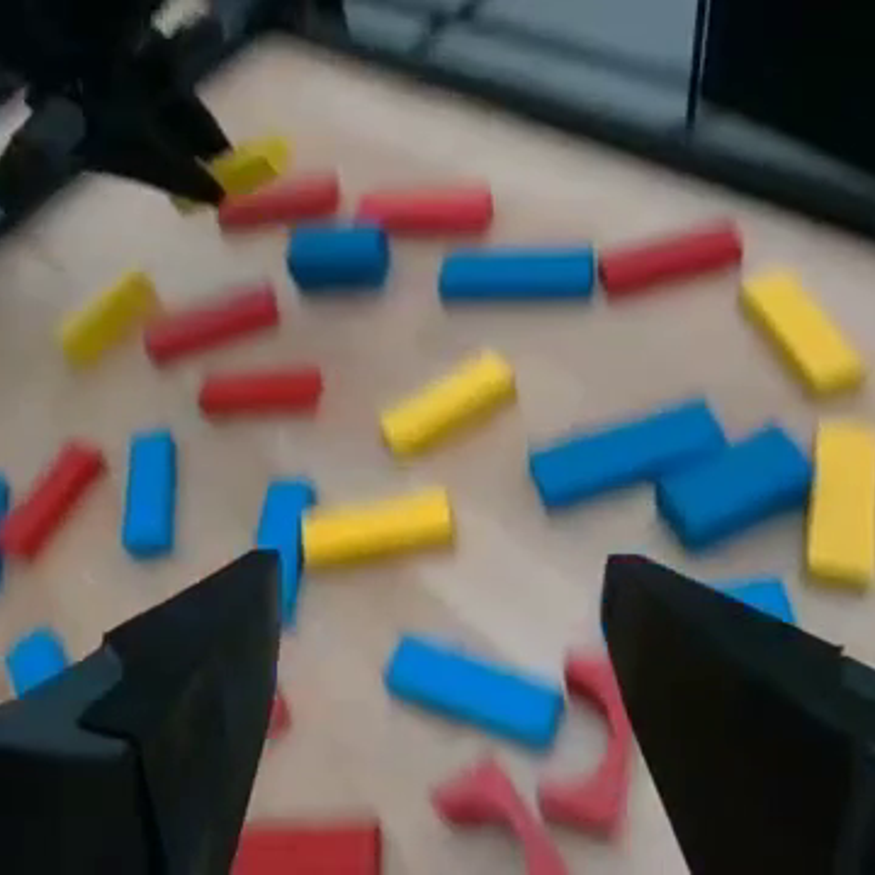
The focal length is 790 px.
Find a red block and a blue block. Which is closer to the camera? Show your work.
Red block: pixel (30, 523), depth ≈ 45.9 cm
Blue block: pixel (441, 679), depth ≈ 34.5 cm
Depths: 34.5 < 45.9
Closer to the camera: blue block
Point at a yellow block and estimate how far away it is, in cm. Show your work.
Position in the image: (463, 397)
Edges: (387, 444), (509, 368)
Span in pixels = √((509 − 387)² + (444 − 368)²) = 144 px
Physical span ≈ 7.8 cm
Depth = focal length × physical span / span in pixels = 790 × 7.8 / 144 = 42.8 cm
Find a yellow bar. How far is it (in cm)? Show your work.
Position in the image: (356, 533)
Edges: (303, 542), (451, 514)
Span in pixels = √((451 − 303)² + (542 − 514)²) = 151 px
Physical span ≈ 7.7 cm
Depth = focal length × physical span / span in pixels = 790 × 7.7 / 151 = 40.3 cm
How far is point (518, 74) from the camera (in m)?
2.085
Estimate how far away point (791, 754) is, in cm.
6.7
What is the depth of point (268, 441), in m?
0.466
